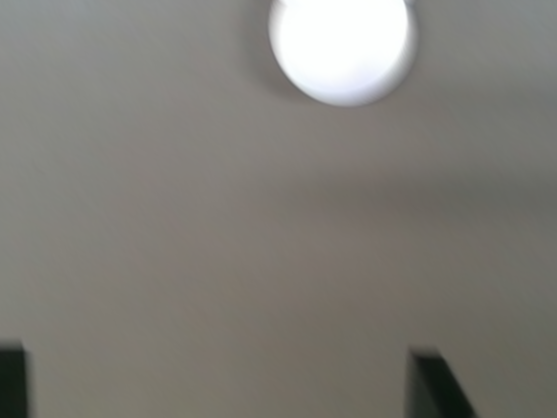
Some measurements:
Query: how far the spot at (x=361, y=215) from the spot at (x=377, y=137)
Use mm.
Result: About 79 mm apart.
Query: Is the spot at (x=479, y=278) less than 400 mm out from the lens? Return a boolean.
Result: false
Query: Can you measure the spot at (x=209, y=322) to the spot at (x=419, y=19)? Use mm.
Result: 360 mm
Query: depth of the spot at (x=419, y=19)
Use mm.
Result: Roughly 586 mm.
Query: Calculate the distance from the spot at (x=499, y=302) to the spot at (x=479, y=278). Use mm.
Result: The distance is about 33 mm.
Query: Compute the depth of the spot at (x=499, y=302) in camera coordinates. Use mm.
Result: 663 mm.
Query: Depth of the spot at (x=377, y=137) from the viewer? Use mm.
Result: The spot at (x=377, y=137) sits about 616 mm away.
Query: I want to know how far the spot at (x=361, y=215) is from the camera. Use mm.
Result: Looks like 637 mm.
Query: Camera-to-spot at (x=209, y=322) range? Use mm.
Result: The spot at (x=209, y=322) sits about 664 mm away.
